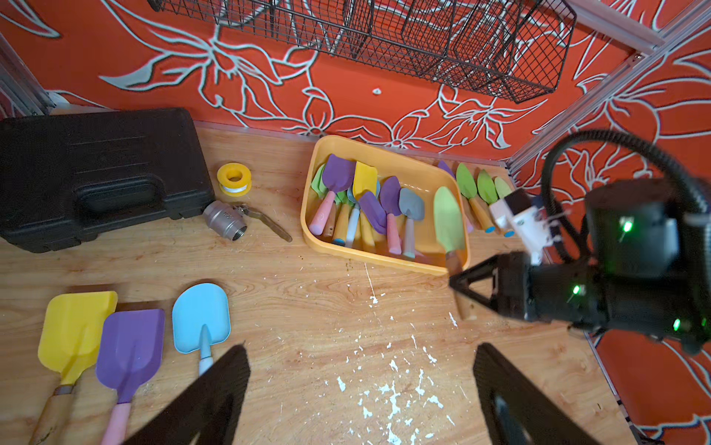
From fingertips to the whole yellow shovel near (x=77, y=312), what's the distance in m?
0.440 metres from the fingertips.
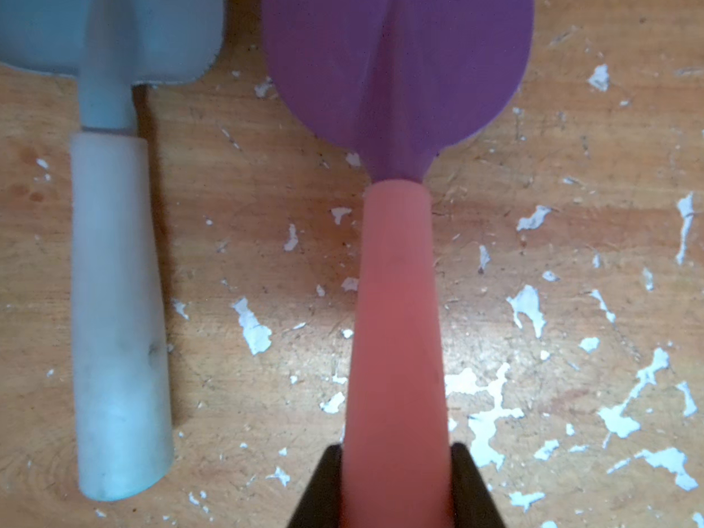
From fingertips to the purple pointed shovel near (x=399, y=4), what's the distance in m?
0.114 metres from the fingertips.
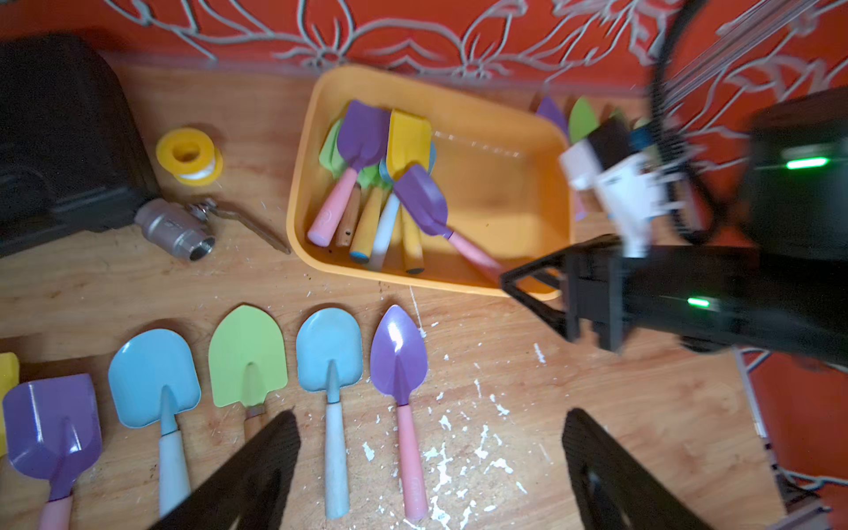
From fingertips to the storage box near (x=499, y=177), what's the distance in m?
0.427 metres from the fingertips.
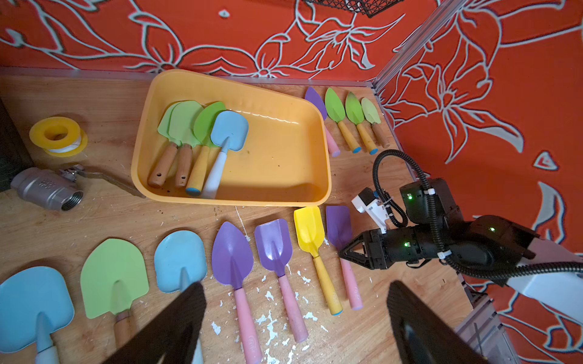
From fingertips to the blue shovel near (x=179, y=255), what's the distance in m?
0.322 metres from the fingertips.
